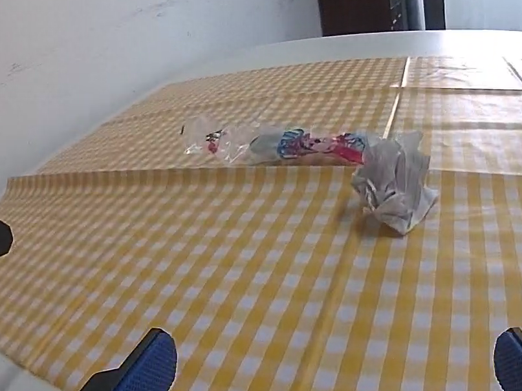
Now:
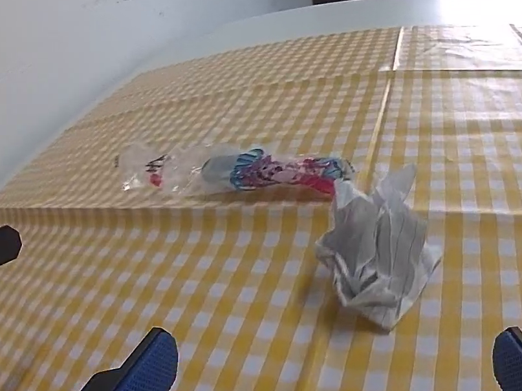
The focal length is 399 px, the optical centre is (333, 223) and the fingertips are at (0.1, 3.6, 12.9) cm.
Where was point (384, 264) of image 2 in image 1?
[400, 185]
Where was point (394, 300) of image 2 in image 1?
[406, 213]
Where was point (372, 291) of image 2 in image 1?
[392, 202]
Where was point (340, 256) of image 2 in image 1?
[370, 181]
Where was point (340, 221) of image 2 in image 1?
[369, 161]
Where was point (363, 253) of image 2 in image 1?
[386, 177]
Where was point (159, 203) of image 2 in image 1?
[216, 165]
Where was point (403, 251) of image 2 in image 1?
[413, 177]
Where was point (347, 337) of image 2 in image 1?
[372, 242]
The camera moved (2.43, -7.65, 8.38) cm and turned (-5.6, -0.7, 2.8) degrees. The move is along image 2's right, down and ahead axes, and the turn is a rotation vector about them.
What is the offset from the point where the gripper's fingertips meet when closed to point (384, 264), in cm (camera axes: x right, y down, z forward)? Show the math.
In image 1: (400, 185)
Lens distortion: small
Corrected for the turn = (400, 185) rotated by (5.6, 0.7, -2.8) degrees = (403, 142)
Disparity in y = 142 - 264 = -122 px
Pixels from centre = 142 - 223 = -81 px
Depth = (focal length · move down - pixels from centre · move ahead) / disparity = (399 · (-7.65) - (-81) · 8.38) / (-122) = (-3052.35 - (-678.78)) / (-122) = -2373.57 / (-122) = 19.5 cm
Right of the camera = (x - centre x) · depth / focal length = (384 - 333) · 19.5 / 399 = 2.5 cm
Down from the camera = (y - centre y) · depth / focal length = (264 - 223) · 19.5 / 399 = 2.0 cm
Offset = (right, down, depth) - fingertips = (2.5, 2.0, 19.5) - (0.1, 3.6, 12.9) = (2.4, -1.6, 6.6) cm
Is that point where the fingertips would close? no
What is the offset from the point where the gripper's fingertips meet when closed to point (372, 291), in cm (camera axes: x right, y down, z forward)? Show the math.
In image 1: (392, 202)
Lens distortion: small
Corrected for the turn = (392, 202) rotated by (5.6, 0.7, -2.8) degrees = (396, 159)
Disparity in y = 159 - 291 = -132 px
Pixels from centre = 159 - 223 = -64 px
Depth = (focal length · move down - pixels from centre · move ahead) / disparity = (399 · (-7.65) - (-64) · 8.38) / (-132) = (-3052.35 - (-536.32)) / (-132) = -2516.03 / (-132) = 19.1 cm
Right of the camera = (x - centre x) · depth / focal length = (372 - 333) · 19.1 / 399 = 1.9 cm
Down from the camera = (y - centre y) · depth / focal length = (291 - 223) · 19.1 / 399 = 3.3 cm
Offset = (right, down, depth) - fingertips = (1.9, 3.3, 19.1) - (0.1, 3.6, 12.9) = (1.8, -0.3, 6.2) cm
Is that point where the fingertips would close? no
